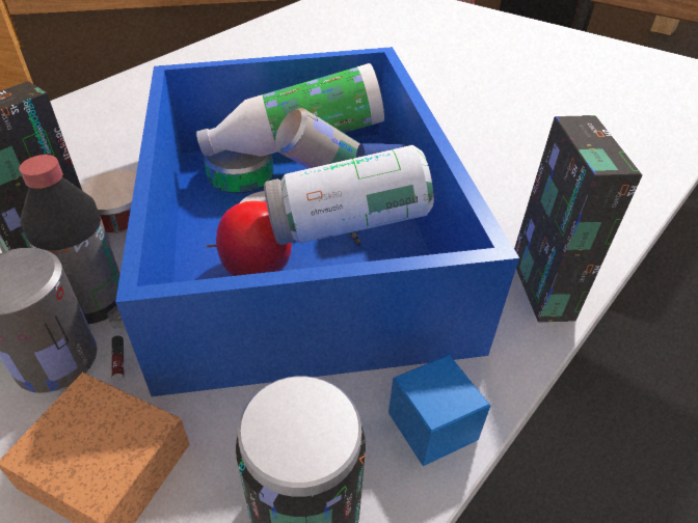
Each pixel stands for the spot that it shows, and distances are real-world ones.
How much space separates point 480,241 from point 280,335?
180 millimetres

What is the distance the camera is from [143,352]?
434mm

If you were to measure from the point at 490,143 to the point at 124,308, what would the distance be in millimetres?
558

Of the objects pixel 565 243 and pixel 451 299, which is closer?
pixel 451 299

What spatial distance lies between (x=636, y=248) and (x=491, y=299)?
258mm

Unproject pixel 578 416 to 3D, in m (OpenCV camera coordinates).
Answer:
(0.503, 0.343, 1.293)

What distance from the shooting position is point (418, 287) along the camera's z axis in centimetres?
44.1

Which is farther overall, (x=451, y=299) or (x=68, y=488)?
(x=451, y=299)

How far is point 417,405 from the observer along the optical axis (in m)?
0.419

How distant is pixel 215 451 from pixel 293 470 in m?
0.153

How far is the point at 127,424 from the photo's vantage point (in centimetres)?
41.0

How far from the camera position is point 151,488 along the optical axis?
1.327 ft

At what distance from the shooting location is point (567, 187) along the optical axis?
48.1cm

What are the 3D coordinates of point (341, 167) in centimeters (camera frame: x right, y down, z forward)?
(-0.7, -8.1, 48.7)

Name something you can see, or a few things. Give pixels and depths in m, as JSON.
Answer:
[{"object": "box", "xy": [572, 215], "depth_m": 0.473}, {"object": "can", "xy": [31, 319], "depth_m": 0.414}, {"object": "bottle", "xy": [70, 235], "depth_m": 0.461}, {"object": "block", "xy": [437, 409], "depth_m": 0.418}]

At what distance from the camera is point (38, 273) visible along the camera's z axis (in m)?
0.426

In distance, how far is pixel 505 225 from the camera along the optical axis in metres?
0.656

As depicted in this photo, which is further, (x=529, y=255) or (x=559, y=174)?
(x=529, y=255)
